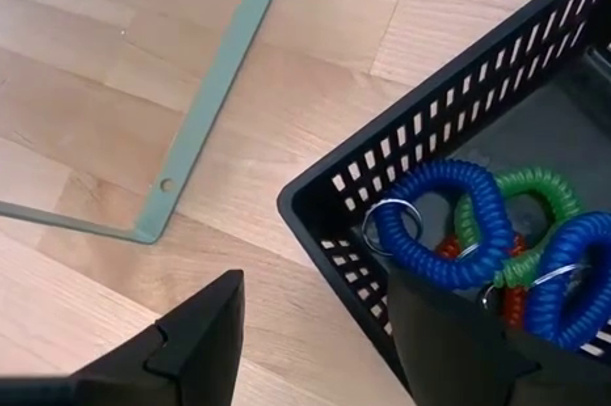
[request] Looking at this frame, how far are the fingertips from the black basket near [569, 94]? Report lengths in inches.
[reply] My estimate: 5.7 in.
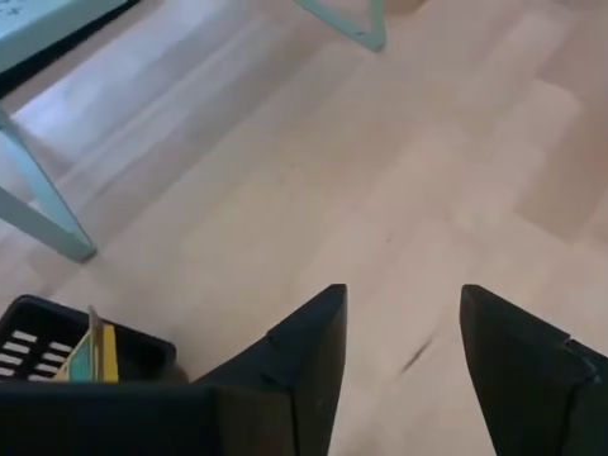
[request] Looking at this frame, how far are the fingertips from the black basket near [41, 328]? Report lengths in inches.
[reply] My estimate: 9.9 in.
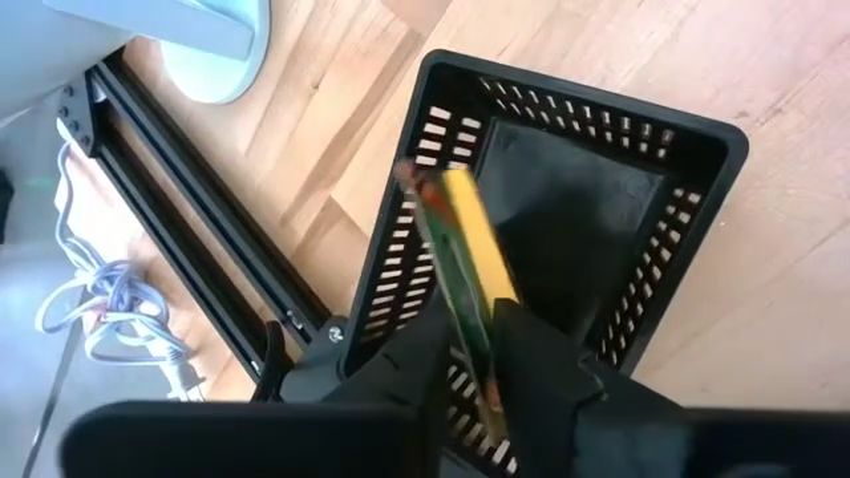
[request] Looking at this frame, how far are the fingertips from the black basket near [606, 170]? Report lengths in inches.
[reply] My estimate: 4.6 in.
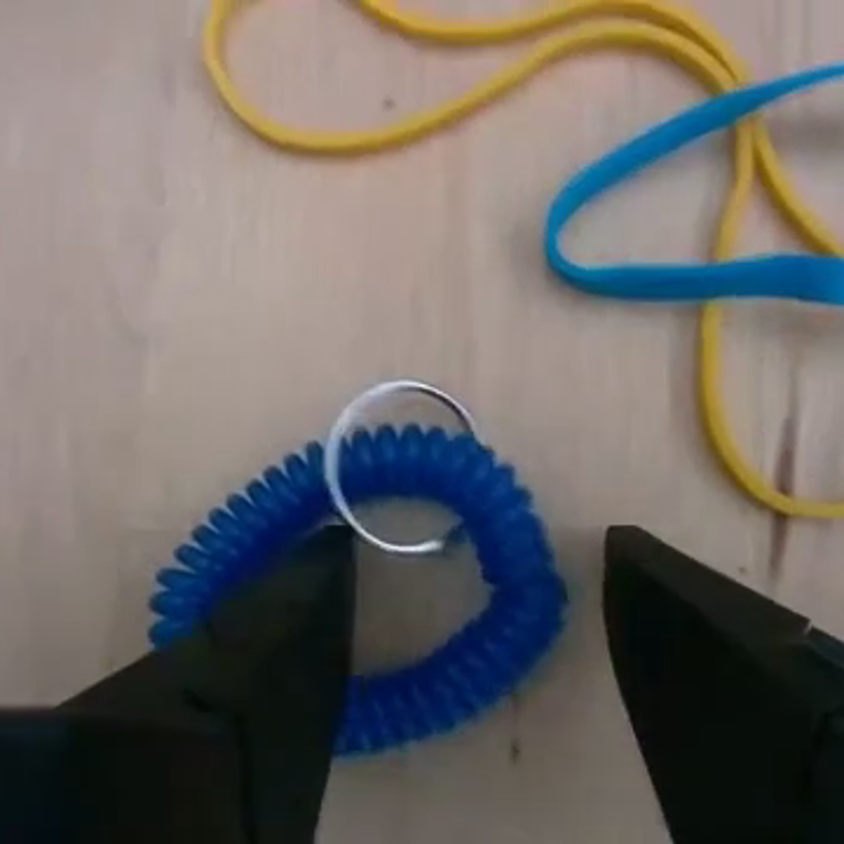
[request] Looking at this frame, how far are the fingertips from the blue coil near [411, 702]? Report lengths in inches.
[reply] My estimate: 0.8 in.
